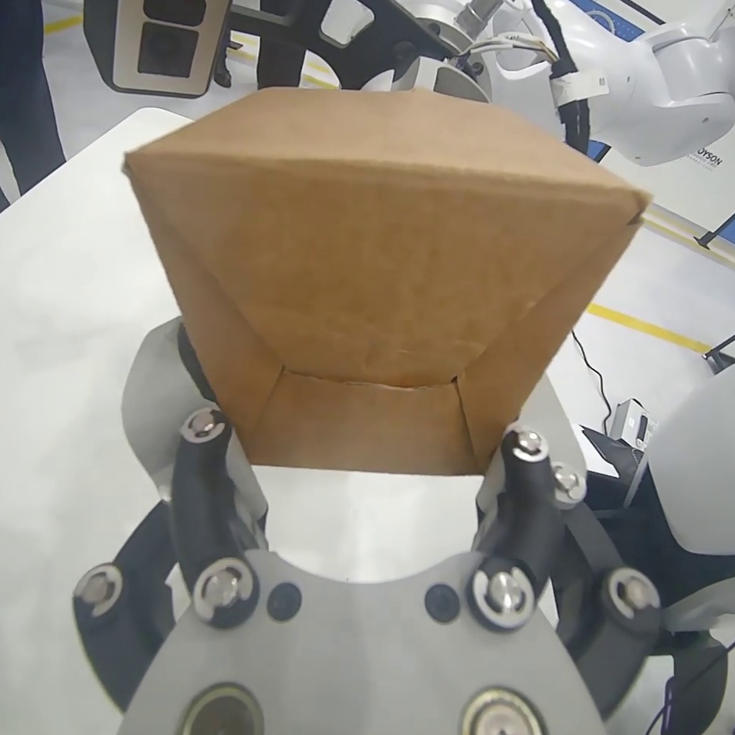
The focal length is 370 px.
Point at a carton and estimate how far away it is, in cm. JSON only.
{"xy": [380, 268], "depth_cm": 6.3}
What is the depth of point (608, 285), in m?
2.09
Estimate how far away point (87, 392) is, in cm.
28.3
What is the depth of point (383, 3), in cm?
13.9
